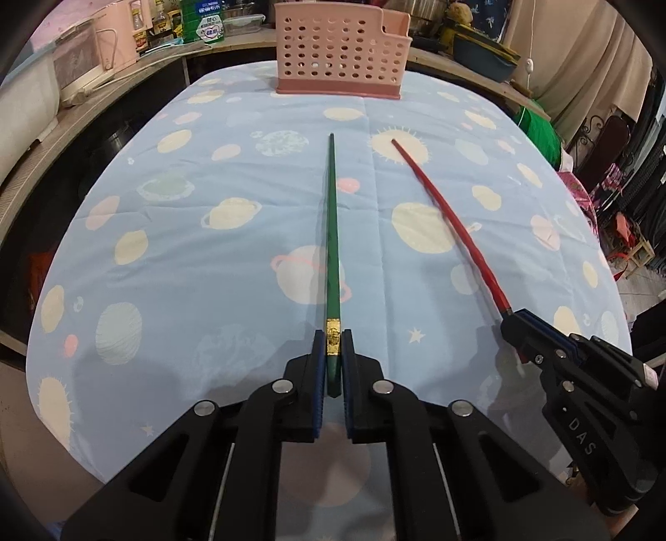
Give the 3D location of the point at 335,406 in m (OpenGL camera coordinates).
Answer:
(0.001, -0.071, -0.120)

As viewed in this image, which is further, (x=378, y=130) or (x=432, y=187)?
(x=378, y=130)

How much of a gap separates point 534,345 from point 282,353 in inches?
5.74

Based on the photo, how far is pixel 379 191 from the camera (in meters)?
0.203

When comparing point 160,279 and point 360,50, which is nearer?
point 160,279

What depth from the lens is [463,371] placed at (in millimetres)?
133

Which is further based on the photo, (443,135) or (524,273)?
(443,135)

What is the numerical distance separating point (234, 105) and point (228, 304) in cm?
28.9

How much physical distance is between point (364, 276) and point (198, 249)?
4.57 inches

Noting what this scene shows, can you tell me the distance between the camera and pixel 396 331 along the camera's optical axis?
0.144 meters

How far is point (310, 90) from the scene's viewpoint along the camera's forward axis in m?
0.303

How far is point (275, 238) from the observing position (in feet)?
0.562

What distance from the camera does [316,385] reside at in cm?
7.4

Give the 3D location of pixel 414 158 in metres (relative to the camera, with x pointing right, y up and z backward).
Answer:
(0.083, 0.113, -0.233)

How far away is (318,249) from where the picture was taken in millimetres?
169

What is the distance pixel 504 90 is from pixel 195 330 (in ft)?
2.910

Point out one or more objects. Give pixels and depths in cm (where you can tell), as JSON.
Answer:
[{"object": "pink perforated utensil caddy", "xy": [339, 52], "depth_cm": 25.1}, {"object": "wooden shelf", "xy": [104, 89]}, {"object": "counter", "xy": [207, 232], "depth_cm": 17.0}]

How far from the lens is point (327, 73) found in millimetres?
287
